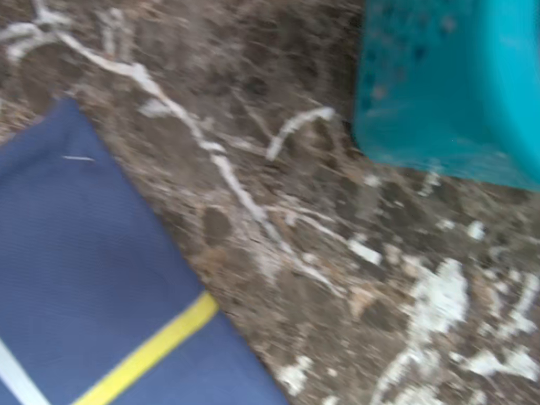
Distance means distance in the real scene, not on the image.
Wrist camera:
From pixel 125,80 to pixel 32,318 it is 11 centimetres.
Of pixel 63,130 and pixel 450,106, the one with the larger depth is pixel 63,130.
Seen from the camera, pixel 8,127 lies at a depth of 14 centimetres.
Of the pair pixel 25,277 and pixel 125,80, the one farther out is pixel 125,80.
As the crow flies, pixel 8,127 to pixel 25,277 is 6 centimetres.
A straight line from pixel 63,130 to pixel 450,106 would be 15 centimetres long.
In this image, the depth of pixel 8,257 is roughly 13 centimetres.
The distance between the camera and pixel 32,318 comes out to 13 centimetres.
